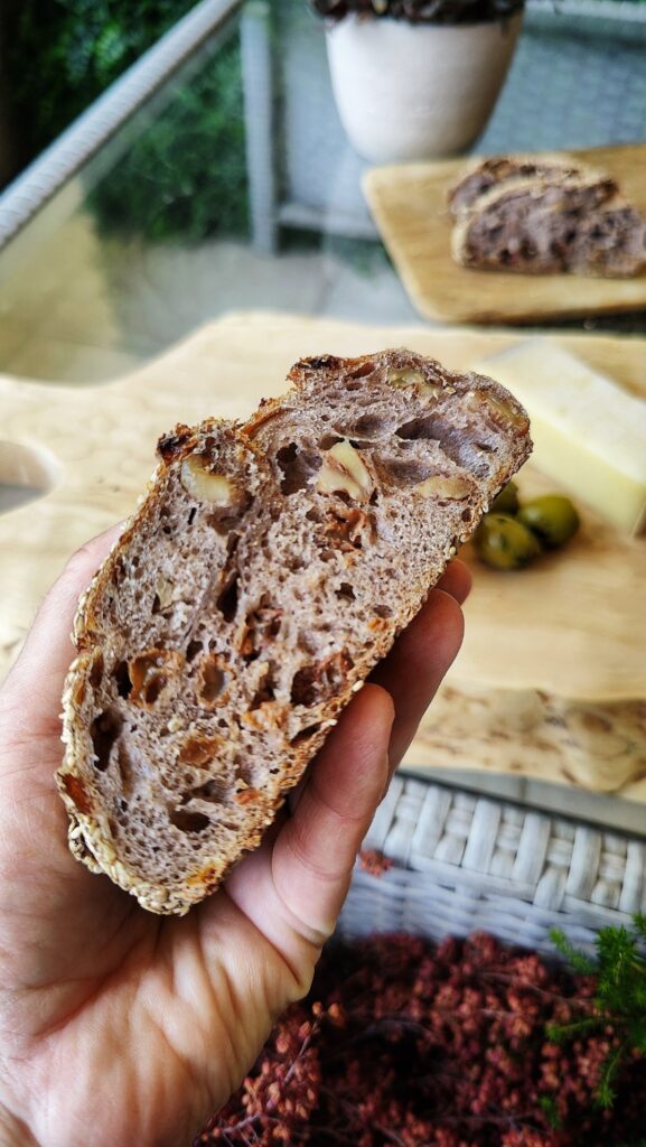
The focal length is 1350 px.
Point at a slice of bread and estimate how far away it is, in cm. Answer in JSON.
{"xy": [264, 604], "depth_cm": 29.5}
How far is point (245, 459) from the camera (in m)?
0.301
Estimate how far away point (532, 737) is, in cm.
41.3
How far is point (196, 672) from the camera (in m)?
0.295
